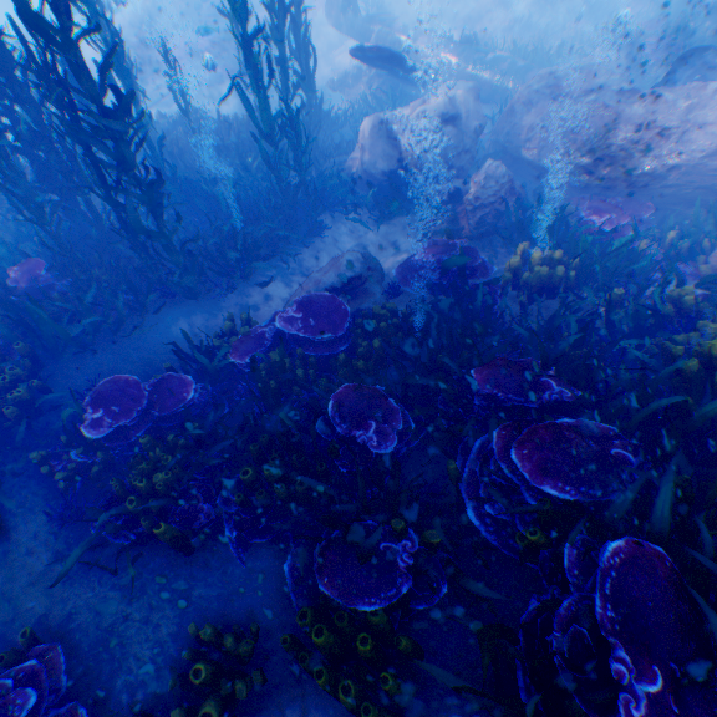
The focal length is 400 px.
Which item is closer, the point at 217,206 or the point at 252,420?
the point at 252,420

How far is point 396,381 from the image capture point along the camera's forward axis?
6.25 m

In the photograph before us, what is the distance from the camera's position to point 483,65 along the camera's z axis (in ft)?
47.7

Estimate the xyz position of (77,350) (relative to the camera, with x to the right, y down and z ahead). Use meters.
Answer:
(-4.99, -0.14, 6.93)

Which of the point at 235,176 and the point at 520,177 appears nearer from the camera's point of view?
the point at 235,176

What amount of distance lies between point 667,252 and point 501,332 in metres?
4.18

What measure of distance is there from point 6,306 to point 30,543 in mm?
3915

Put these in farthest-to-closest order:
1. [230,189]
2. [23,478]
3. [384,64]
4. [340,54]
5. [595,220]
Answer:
[340,54], [384,64], [230,189], [595,220], [23,478]

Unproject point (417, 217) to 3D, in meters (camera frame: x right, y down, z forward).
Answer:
(1.50, -3.61, 10.43)

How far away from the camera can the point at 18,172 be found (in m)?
6.51

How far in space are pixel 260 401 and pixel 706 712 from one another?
216 inches

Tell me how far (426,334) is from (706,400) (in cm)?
352

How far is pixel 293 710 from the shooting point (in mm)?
3457

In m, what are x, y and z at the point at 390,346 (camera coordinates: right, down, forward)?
(0.51, -0.18, 6.55)

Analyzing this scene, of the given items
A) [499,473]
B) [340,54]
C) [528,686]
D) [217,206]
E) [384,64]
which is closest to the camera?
[528,686]

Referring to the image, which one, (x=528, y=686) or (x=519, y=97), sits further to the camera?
(x=519, y=97)

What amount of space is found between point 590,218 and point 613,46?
37.4 feet

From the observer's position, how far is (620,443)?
3532mm

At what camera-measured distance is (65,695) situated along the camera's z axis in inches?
143

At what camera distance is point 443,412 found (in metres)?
5.17

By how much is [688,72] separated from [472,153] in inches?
205

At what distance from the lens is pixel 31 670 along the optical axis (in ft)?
11.0

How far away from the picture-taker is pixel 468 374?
18.3 ft
